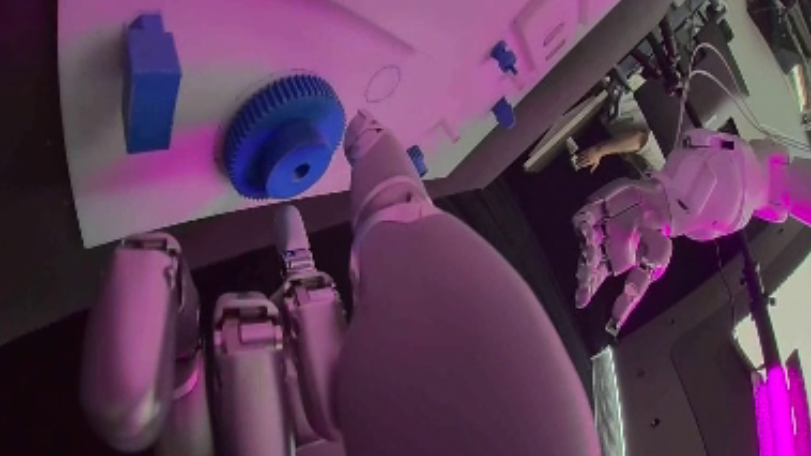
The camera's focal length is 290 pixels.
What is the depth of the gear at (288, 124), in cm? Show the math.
Physical span ≈ 5.6 cm
Edges: (252, 198), (313, 75)
Span in pixels = √((313 - 252)² + (198 - 75)²) = 137 px
Depth = focal length × physical span / span in pixels = 290 × 5.6 / 137 = 11.9 cm
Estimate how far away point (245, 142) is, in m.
0.107
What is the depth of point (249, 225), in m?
0.200
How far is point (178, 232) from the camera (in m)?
0.144
